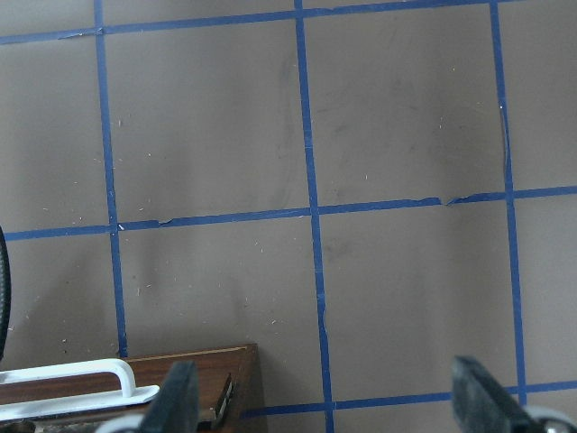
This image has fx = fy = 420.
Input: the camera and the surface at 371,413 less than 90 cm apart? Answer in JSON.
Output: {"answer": true}
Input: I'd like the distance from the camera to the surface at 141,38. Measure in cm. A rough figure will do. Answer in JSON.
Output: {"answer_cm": 50}
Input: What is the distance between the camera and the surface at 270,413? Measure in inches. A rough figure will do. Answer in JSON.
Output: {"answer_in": 20}
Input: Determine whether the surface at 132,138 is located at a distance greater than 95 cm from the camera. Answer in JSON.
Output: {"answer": false}
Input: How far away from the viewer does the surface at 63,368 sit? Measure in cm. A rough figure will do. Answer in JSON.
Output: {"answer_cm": 38}
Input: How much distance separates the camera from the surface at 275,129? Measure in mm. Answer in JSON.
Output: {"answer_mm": 506}
